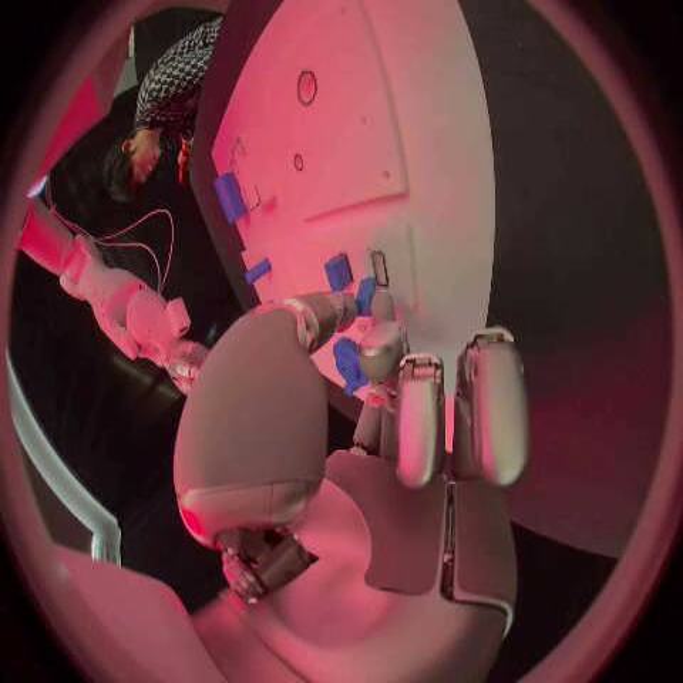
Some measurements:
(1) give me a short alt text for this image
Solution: fisheye view of a grey robot hand near a pale surface with blue pieces, under pink light.
(2) Is pixel (221, 181) nearer the camera than pixel (342, 286) is? Answer yes or no.
Solution: No
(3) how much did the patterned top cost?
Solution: there's no way to tell what it cost from the photo.
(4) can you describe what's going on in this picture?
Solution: a robot hand with chunky grey fingers is in front of a pale surface with several blue pieces on it, all lit in pinkish light. another robot arm is off to the left, and a person in a patterned top shows up sideways near the top left. the view is round with dark edges, like it's through a fisheye lens.
(5) Give the depth of the point seen at (370, 130) relative to the camera. Reply in plain English.
Solution: I'd say 8.9 cm.
